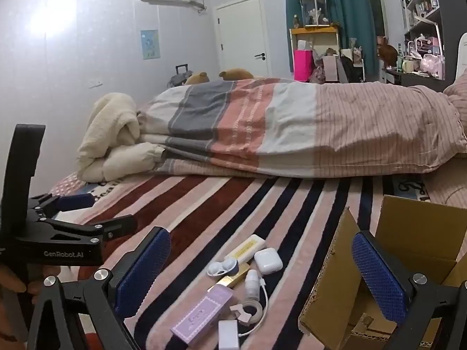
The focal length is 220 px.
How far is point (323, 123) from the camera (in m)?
0.557
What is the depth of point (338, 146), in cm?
51.6
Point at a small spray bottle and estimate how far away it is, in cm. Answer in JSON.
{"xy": [252, 284], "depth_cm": 30.6}
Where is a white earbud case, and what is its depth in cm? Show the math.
Pixel: (267, 260)
Opposite edges: (256, 266), (279, 256)
Apparent size = √((279 - 256)² + (266 - 256)²) = 25 px
True size ≈ 4.3 cm
Depth = focal length · true size / apparent size = 220 · 4.3 / 25 = 37.8 cm
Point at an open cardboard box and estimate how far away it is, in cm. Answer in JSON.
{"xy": [427, 263], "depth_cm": 19.4}
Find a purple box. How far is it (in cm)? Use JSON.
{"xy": [202, 318], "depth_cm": 24.0}
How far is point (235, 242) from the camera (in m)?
0.416
